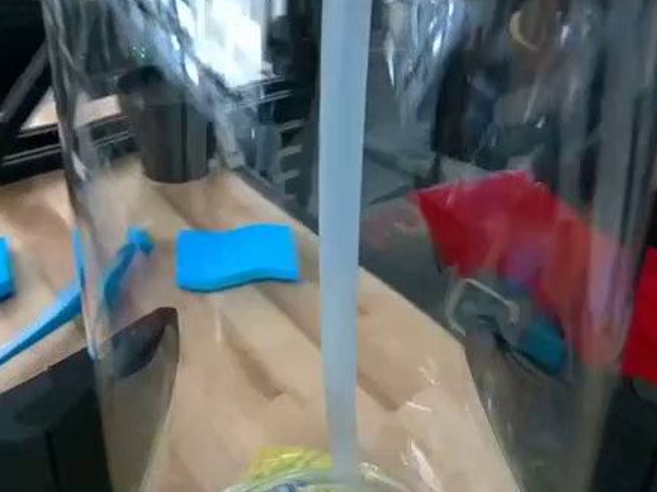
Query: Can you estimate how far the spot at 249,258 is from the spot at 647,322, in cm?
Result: 33.4 cm
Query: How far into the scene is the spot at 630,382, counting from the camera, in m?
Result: 0.077 m
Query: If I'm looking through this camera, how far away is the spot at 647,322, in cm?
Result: 42.0 cm
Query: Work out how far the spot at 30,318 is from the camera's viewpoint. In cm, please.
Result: 34.4 cm
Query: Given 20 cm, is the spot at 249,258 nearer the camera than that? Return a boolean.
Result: false
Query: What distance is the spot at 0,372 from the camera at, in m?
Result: 0.302 m
